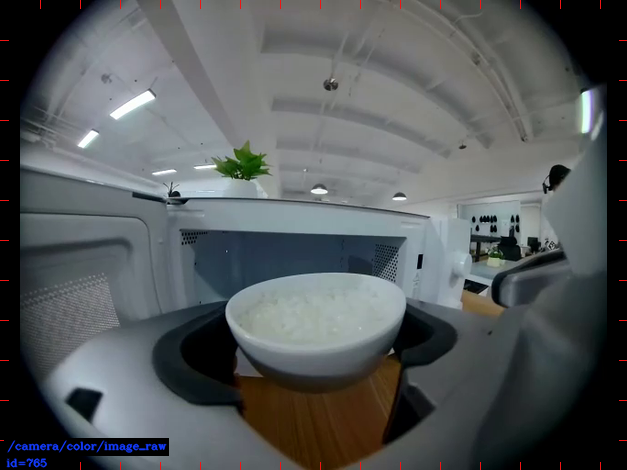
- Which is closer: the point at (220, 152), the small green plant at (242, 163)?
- the small green plant at (242, 163)
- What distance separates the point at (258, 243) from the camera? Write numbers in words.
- thirty-six centimetres
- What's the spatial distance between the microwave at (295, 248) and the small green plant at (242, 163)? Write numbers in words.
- twenty-five centimetres
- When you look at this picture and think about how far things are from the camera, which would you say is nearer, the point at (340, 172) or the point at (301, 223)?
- the point at (301, 223)
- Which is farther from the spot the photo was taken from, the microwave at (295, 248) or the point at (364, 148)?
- the point at (364, 148)
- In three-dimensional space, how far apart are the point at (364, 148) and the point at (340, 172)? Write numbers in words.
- one hundred thirty-one centimetres
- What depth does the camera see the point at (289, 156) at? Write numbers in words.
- three hundred ninety-nine centimetres
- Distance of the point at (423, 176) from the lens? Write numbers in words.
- four hundred thirty-two centimetres
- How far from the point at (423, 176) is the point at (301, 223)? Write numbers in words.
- six hundred thirty-seven centimetres
